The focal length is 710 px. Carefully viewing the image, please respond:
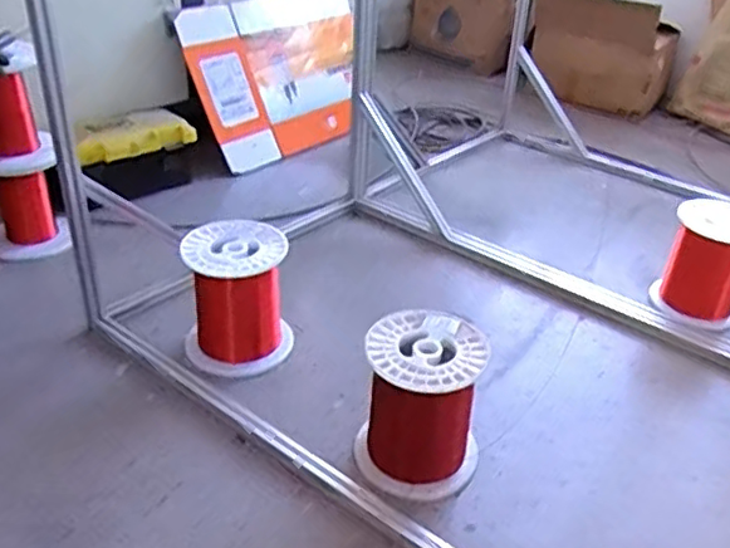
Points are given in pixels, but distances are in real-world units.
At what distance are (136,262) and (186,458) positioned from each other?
0.690m

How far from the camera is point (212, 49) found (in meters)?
2.089

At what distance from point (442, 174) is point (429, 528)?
1.208m

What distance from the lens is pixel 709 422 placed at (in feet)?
4.348

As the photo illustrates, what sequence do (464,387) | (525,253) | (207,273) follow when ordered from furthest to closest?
(525,253) → (207,273) → (464,387)

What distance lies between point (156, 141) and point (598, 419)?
4.324 feet

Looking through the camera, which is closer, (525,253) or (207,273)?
(207,273)

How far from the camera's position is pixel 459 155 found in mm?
2259

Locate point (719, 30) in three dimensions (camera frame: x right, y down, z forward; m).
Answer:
(1.294, -0.889, 2.535)

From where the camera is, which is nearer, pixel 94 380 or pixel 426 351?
pixel 426 351

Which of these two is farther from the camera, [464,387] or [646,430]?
[646,430]

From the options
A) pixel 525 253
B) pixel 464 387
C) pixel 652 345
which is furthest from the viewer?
pixel 525 253

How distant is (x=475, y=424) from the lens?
1263 mm

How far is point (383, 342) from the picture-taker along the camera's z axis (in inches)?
44.12

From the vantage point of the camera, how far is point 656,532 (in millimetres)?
1125

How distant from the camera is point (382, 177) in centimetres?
197.2

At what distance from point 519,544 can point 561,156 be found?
59.93 inches

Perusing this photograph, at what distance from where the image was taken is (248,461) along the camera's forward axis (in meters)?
1.213

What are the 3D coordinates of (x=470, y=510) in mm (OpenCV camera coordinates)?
(169, 380, 1136)

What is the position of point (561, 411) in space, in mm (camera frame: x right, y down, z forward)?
(369, 259, 1324)

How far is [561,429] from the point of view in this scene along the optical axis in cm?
128.0

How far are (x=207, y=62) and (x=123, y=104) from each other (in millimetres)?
273

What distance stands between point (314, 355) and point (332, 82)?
1.225 metres
